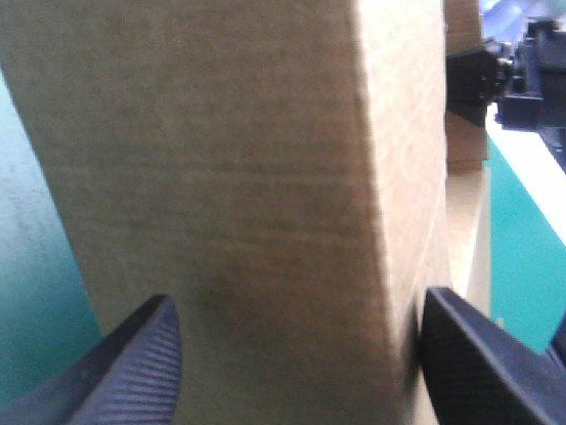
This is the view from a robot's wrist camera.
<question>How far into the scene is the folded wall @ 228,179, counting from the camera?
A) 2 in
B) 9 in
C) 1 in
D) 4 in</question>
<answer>D</answer>
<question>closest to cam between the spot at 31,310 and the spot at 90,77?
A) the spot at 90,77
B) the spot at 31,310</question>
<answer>A</answer>
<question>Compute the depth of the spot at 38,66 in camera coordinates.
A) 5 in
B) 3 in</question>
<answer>A</answer>
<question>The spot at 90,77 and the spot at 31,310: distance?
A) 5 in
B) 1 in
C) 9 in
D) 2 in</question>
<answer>C</answer>
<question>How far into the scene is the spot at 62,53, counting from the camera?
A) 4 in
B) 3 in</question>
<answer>A</answer>
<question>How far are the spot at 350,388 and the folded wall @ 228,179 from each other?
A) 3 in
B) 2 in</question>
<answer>B</answer>
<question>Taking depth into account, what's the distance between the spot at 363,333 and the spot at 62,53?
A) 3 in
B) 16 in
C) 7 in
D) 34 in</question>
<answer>A</answer>
